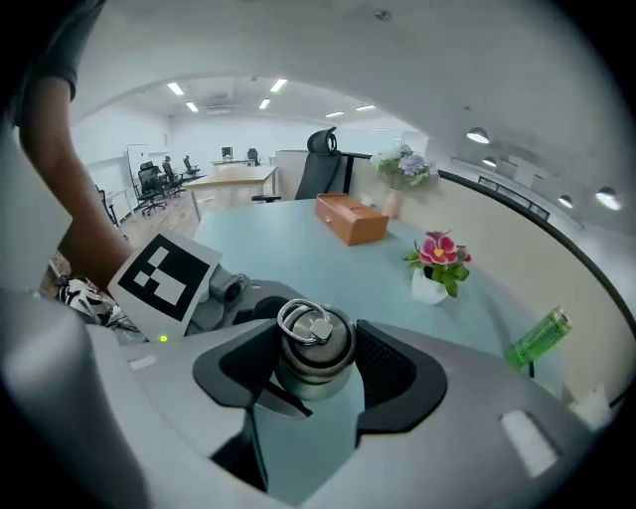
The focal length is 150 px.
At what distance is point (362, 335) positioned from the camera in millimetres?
95

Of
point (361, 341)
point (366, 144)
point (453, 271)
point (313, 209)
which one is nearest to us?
point (361, 341)

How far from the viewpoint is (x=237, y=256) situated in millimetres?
349

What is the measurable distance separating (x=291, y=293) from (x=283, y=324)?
6.7 cm

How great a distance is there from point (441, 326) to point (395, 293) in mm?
120

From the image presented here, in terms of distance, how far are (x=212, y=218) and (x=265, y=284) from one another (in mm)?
533

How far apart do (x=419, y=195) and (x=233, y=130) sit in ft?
18.282

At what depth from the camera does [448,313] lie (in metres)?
0.252

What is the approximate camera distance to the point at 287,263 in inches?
13.77

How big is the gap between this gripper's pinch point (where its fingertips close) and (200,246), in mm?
109

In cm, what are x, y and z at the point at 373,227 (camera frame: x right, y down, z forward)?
(16.4, -6.5, 43.7)

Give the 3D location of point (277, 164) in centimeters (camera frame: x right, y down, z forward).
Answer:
(-62.3, -126.6, 204.1)

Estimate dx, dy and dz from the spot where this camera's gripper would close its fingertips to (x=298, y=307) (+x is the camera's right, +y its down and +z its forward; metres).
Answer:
(-0.009, -0.007, 0.004)

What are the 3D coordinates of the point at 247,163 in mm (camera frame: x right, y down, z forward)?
(-2190, -2618, 3996)

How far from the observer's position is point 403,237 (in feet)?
1.713

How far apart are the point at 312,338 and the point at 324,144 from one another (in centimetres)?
99.3

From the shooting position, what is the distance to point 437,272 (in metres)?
0.217

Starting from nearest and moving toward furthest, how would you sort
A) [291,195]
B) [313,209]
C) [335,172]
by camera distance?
[313,209] → [335,172] → [291,195]

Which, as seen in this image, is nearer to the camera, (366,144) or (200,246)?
(200,246)

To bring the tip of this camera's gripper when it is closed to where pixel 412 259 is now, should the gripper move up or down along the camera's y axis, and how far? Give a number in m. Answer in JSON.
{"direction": "up", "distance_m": 0.030}

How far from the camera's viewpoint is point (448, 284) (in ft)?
0.658

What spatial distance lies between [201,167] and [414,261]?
599.0 centimetres

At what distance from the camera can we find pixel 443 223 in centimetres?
49.4

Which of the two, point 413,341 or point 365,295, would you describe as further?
point 365,295

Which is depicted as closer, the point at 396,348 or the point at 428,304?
the point at 396,348

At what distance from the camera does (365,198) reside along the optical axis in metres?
0.797

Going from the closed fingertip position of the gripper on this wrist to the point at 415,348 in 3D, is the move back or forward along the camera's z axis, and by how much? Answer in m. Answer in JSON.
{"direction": "back", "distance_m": 0.043}
